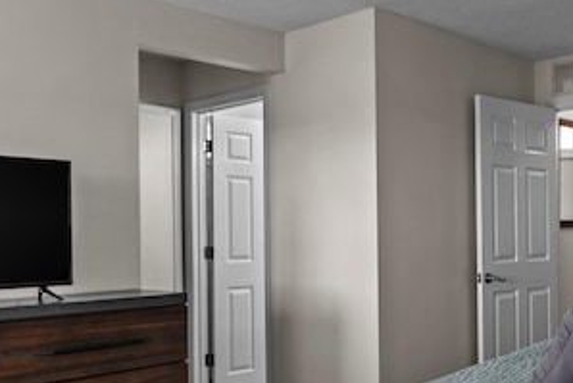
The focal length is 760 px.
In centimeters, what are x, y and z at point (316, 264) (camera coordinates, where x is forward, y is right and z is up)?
(458, 19, -44)

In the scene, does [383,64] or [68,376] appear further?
[383,64]

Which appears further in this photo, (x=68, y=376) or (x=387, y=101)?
(x=387, y=101)

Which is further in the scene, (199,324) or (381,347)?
(199,324)

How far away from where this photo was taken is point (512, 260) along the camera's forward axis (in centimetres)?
490

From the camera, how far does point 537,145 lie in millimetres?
5150

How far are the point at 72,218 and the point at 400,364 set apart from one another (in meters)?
1.97

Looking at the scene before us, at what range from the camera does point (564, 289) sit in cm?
617

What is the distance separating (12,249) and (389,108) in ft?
7.04

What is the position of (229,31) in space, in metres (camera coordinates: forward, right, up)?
(4.57, -0.32, 0.93)

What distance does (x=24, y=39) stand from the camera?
3.74m

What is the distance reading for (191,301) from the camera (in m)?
5.34

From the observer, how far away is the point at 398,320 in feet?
14.2

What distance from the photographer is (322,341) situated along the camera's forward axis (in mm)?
4524

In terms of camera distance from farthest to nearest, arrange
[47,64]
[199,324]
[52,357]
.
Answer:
1. [199,324]
2. [47,64]
3. [52,357]

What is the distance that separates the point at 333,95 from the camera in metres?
4.53

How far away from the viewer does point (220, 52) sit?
14.8ft

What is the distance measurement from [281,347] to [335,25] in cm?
200

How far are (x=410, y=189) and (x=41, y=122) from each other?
2029 mm

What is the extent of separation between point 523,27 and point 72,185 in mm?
2772

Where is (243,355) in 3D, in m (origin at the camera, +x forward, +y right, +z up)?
(5.59, -0.31, -1.21)

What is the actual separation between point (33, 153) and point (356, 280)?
182cm

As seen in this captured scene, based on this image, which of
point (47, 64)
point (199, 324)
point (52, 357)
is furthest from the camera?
point (199, 324)
